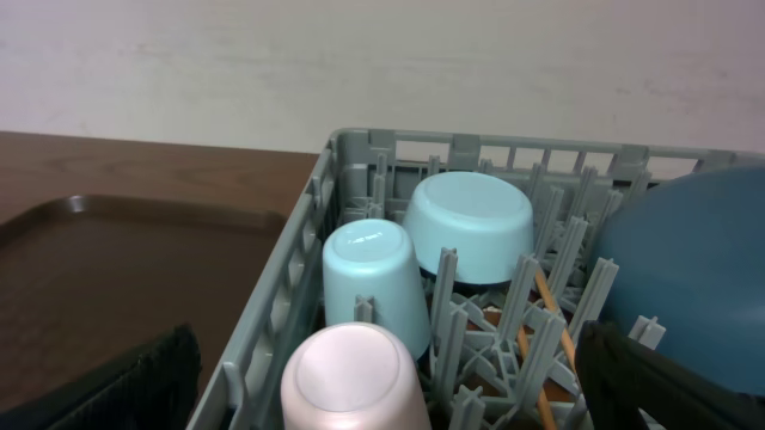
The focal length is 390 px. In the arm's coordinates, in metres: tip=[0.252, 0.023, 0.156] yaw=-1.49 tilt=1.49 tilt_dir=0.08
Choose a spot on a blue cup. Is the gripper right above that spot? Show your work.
Blue cup: pixel (371, 260)
Where the gripper would land: below the image
Error right in the image ≈ -0.004 m
Error up in the image ≈ 0.117 m
Image right, in the arm's axes = (cos(yaw), sin(yaw)) = (cos(-1.49), sin(-1.49)) = (0.081, -0.997)
Image up, in the arm's axes = (-sin(yaw), cos(yaw)) = (0.997, 0.081)
Move = error right · image right + error up · image up = -0.004 · (0.081, -0.997) + 0.117 · (0.997, 0.081) = (0.116, 0.013) m
New position = tip + move = (0.252, 0.023) + (0.116, 0.013) = (0.368, 0.036) m
Distance to move = √(0.116² + 0.013²) = 0.117 m
Lined up (within 0.02 m)? 0.117 ≥ 0.02, so no
